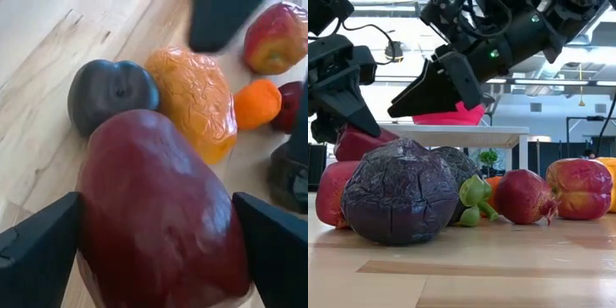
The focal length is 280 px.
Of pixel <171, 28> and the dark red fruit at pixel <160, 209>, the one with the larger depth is pixel <171, 28>.
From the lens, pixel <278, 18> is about 25.2 centimeters away.
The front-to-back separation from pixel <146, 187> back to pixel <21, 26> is 12.4 centimeters.
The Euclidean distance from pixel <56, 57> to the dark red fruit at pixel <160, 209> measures 17.5 centimeters.
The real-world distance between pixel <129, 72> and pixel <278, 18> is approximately 16.9 centimeters.
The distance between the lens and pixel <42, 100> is 19.2 centimeters.
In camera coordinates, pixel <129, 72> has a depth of 16.4 centimeters.
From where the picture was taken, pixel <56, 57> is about 21.0 centimeters away.
